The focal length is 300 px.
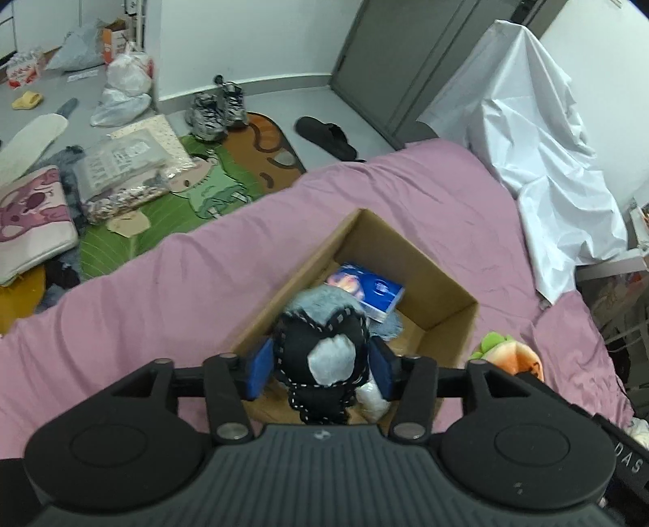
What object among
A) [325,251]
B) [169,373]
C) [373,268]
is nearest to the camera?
[169,373]

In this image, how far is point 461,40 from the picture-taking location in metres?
0.80

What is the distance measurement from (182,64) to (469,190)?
107.7 cm

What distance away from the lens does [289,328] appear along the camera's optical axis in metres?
0.14

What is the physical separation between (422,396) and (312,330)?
0.07 metres

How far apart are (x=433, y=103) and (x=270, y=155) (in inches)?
23.19

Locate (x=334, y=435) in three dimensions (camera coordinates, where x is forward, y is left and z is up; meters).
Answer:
(0.059, -0.003, -0.036)

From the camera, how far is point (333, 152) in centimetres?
110.9

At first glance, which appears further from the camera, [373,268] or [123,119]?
[123,119]

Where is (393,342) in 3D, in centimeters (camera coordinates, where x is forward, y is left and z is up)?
(31.3, -7.7, -7.7)

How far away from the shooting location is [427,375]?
8.7cm

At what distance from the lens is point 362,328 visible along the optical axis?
142 mm

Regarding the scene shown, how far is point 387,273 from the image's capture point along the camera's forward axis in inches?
12.29

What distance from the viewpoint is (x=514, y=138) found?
1.787 feet

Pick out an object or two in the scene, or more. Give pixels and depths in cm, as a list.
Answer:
- open cardboard box [441,279]: 27.5 cm
- slipper [324,135]: 109.1 cm
- grey fluffy toy [320,298]: 15.2 cm
- white cloth [535,154]: 58.0 cm
- pink bed sheet [405,190]: 44.4 cm
- blue tissue pack [369,290]: 29.3 cm

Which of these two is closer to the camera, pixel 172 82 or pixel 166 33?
pixel 166 33

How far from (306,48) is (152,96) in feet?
2.35

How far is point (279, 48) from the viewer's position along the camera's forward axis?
104.3cm
